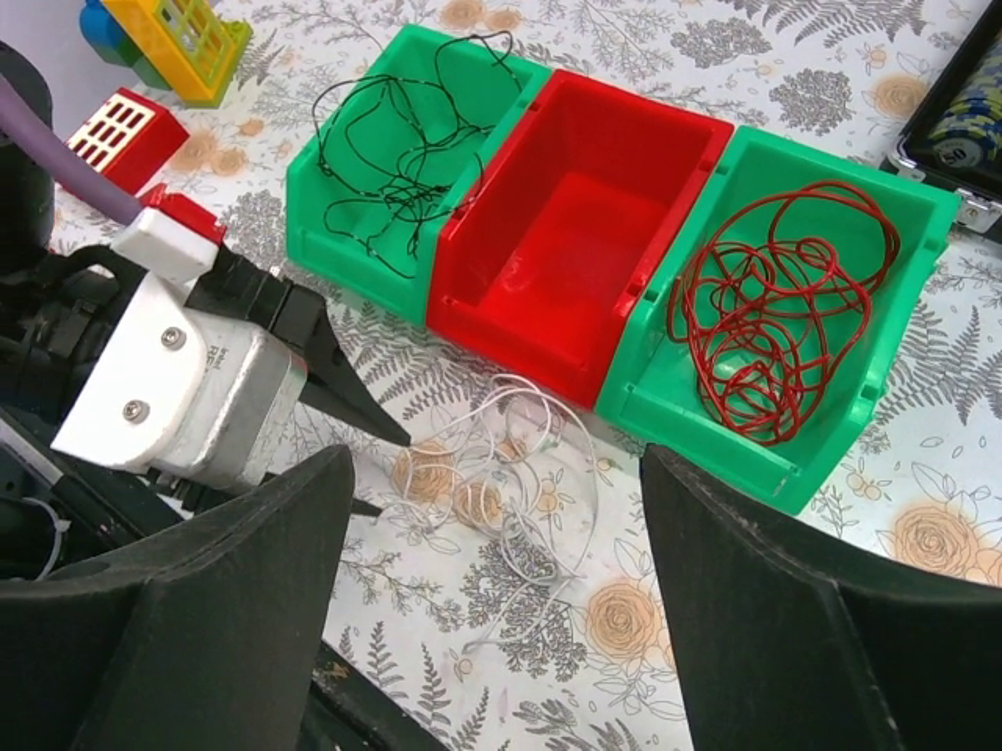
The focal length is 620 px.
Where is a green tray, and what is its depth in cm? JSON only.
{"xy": [648, 398], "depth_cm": 33.4}
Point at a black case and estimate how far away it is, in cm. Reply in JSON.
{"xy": [910, 160], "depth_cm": 37.6}
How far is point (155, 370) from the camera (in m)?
0.180
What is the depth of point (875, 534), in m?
0.333
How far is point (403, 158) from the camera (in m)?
0.452
